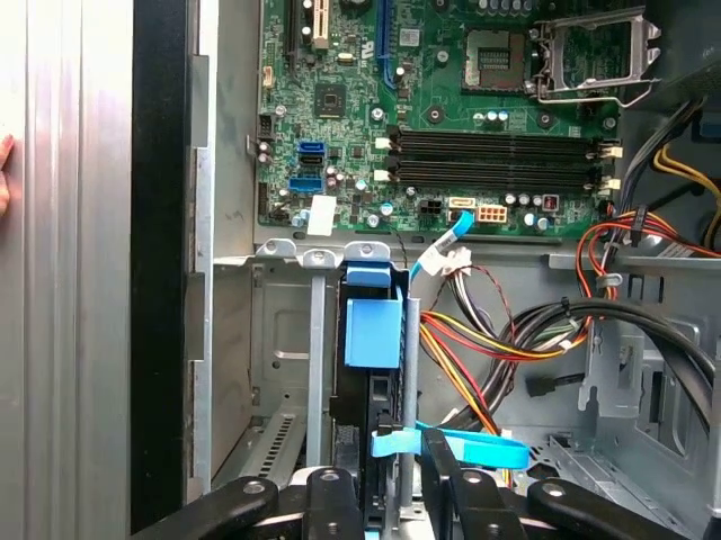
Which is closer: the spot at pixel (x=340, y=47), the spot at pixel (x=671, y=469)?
the spot at pixel (x=671, y=469)

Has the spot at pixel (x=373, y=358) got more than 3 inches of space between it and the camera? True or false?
true

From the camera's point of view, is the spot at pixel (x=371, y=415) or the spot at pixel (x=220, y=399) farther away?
the spot at pixel (x=220, y=399)

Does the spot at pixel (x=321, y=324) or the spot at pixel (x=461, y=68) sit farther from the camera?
the spot at pixel (x=461, y=68)

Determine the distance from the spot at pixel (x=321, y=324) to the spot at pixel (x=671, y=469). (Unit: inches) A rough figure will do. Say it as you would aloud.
eight inches

